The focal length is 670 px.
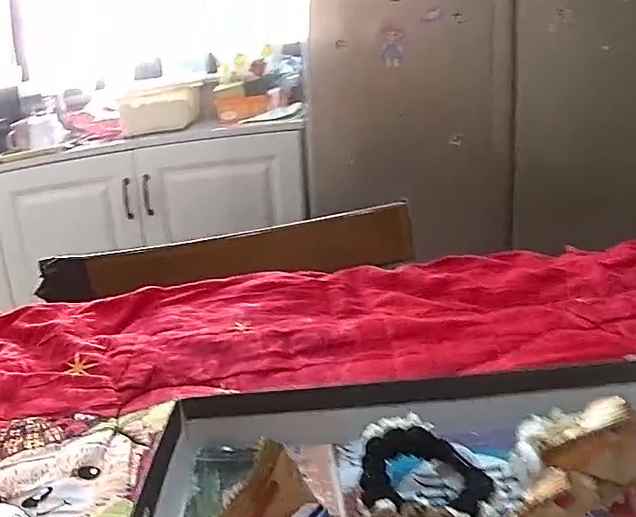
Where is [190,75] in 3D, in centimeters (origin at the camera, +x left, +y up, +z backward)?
(40.7, 56.2, -199.5)

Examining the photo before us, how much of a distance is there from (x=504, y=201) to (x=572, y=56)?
14.58 inches

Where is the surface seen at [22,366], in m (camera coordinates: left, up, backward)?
(0.241, -0.077, -0.499)

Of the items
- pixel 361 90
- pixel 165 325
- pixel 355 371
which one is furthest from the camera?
pixel 361 90

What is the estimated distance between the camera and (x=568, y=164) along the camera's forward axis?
143.8 centimetres

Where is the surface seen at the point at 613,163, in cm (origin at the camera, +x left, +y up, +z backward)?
(-67.3, 23.8, -144.1)

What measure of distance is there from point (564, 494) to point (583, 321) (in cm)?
29.4

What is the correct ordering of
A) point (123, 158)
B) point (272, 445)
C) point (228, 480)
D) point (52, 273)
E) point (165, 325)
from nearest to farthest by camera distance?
point (272, 445)
point (228, 480)
point (165, 325)
point (52, 273)
point (123, 158)

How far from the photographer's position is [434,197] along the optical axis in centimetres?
145.3

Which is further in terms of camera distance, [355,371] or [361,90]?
[361,90]

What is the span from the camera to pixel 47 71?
213.0cm

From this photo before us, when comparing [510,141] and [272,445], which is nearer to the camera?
[272,445]

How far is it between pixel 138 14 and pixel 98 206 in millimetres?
725

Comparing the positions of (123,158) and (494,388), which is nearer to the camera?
(494,388)

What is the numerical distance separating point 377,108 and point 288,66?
2.239 feet

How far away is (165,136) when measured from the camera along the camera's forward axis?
178.9 cm

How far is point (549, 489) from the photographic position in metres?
0.238

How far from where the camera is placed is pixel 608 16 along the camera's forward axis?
134.6cm

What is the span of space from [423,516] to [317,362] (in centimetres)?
21.9

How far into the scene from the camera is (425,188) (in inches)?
57.05

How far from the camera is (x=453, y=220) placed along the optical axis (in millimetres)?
1467

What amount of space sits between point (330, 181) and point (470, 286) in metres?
0.894

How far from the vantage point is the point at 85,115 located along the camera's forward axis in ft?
6.325
